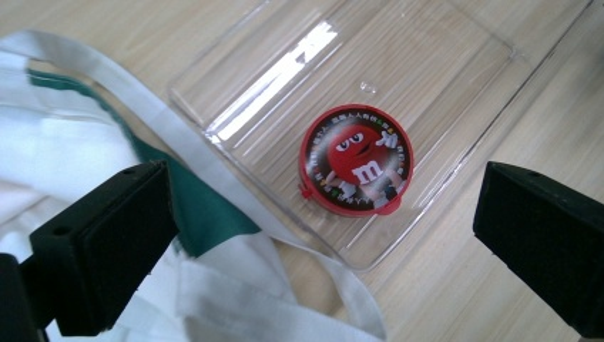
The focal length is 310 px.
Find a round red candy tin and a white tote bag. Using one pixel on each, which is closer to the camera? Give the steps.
Round red candy tin: pixel (355, 153), depth ≈ 17.8 cm
White tote bag: pixel (214, 295), depth ≈ 14.2 cm
Compare the depths: 14.2 < 17.8
Closer to the camera: white tote bag
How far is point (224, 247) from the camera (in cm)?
18.5
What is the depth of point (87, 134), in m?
0.20
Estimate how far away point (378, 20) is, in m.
0.28
